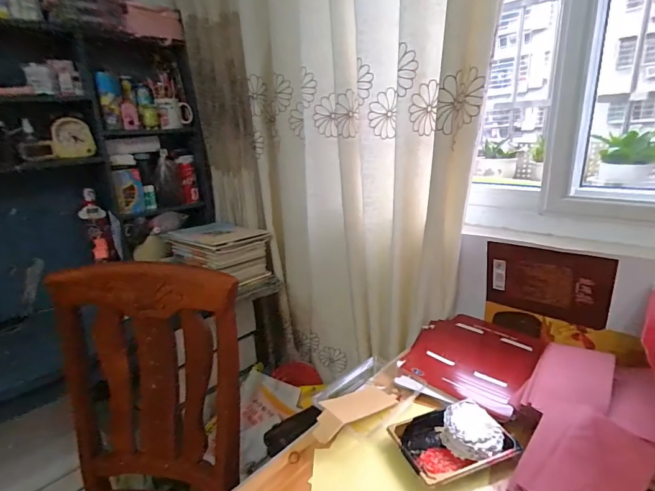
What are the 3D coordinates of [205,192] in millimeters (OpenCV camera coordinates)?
(-464, -202, 1405)

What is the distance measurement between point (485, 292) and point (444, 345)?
0.194 m

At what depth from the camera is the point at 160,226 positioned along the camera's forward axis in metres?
1.282

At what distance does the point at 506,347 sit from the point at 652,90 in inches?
37.79

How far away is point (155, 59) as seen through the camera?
1.214 meters

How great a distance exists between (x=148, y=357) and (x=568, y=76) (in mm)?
1044

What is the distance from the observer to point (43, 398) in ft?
3.663

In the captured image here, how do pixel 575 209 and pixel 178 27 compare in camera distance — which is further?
pixel 178 27

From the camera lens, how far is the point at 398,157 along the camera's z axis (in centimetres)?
83.7

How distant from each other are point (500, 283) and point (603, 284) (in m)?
0.192

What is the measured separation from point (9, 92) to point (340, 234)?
934 millimetres

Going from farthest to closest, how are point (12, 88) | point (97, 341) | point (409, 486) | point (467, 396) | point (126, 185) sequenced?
point (126, 185)
point (12, 88)
point (97, 341)
point (467, 396)
point (409, 486)

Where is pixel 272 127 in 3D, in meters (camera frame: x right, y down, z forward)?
(-0.178, -0.381, 1.196)

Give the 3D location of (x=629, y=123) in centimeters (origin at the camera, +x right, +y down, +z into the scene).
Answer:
(92.0, -37.1, 112.7)

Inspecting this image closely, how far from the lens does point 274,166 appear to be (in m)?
1.203

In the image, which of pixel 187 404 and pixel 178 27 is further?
pixel 178 27

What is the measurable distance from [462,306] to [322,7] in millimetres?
798

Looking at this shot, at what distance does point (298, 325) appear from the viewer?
138.2cm

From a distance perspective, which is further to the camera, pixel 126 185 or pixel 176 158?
pixel 176 158

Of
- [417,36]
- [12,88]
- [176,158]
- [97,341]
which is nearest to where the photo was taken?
[417,36]

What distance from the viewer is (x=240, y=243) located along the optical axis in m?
1.138

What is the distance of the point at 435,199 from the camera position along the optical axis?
810 mm

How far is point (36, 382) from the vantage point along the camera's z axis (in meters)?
1.053
